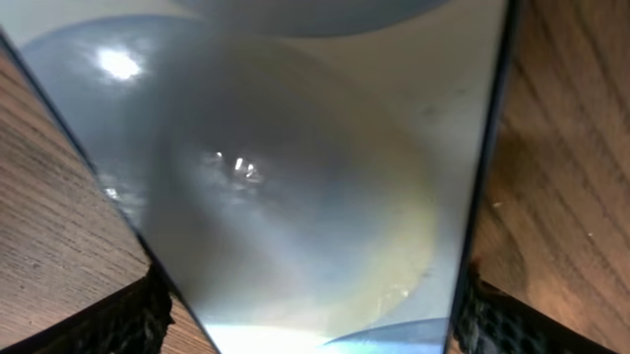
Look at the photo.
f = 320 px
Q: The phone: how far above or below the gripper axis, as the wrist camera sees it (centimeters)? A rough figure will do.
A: 5 cm up
